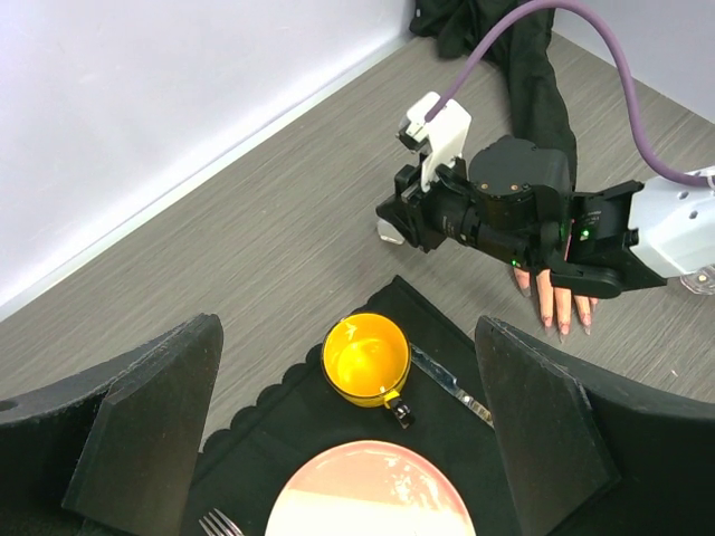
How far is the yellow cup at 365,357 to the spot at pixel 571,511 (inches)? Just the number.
16.9
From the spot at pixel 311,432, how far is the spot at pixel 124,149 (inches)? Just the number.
17.0
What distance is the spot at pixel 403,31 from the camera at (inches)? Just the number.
30.2
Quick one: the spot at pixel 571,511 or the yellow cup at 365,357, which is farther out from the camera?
yellow cup at 365,357
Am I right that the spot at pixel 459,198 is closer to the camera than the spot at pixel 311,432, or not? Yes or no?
yes
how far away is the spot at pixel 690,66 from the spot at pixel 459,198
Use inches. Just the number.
19.3
